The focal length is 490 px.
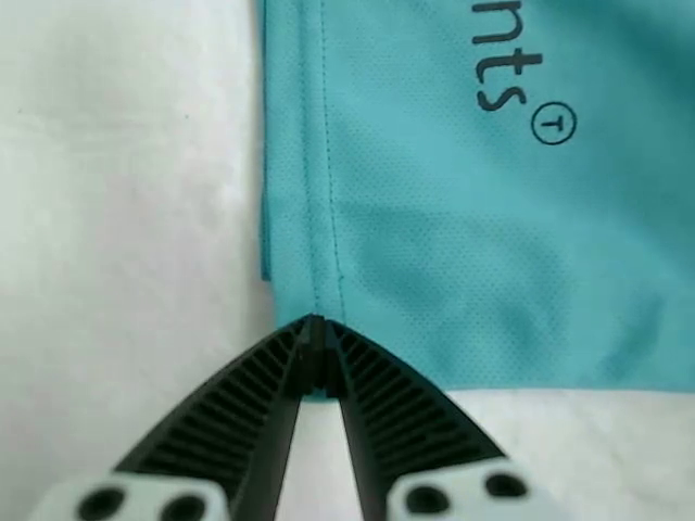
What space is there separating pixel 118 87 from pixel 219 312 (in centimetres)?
7.5

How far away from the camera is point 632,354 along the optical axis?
12.5 centimetres

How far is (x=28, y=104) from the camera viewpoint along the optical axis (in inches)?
5.97

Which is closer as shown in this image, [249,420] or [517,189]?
[249,420]

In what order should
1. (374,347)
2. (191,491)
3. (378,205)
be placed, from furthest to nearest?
(378,205)
(374,347)
(191,491)

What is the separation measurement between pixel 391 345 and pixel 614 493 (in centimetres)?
6.9

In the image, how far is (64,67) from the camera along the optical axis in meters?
0.151

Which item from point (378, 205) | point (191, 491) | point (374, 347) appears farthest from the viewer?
point (378, 205)

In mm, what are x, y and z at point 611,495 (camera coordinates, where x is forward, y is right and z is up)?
(128, 69, -61)

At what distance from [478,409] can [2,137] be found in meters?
0.164

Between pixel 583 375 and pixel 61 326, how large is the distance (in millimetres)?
148

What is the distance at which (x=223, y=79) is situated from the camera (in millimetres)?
145

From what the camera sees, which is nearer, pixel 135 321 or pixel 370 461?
pixel 370 461

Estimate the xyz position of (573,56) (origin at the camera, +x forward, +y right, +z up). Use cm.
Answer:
(12.9, 5.9, 5.4)

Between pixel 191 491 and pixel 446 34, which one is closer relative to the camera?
pixel 191 491

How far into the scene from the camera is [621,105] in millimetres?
127

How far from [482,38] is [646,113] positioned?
0.046 m

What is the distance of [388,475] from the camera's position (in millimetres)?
78

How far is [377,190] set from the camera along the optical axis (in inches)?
5.25

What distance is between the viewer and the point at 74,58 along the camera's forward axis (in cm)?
15.1

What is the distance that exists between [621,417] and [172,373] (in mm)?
124

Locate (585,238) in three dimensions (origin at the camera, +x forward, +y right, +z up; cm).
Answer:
(12.8, 6.2, 0.6)

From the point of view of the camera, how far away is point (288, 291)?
13.4cm
